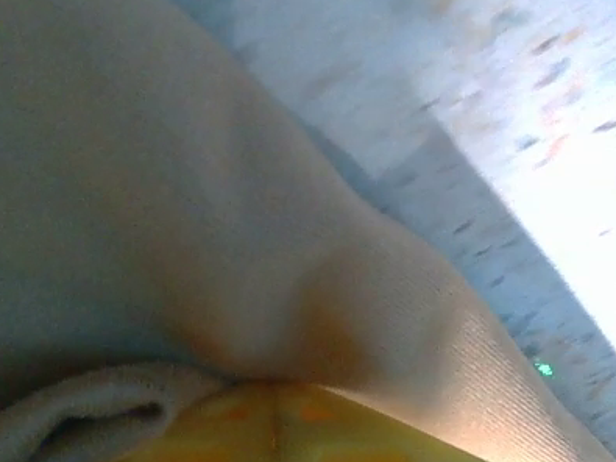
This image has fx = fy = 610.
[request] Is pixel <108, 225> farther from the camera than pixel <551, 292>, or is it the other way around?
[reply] Pixel <551, 292> sits farther back.
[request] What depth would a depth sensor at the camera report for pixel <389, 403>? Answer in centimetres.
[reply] 9.6 cm.
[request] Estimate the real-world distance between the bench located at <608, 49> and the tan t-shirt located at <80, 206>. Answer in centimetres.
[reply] approx 7.1 cm
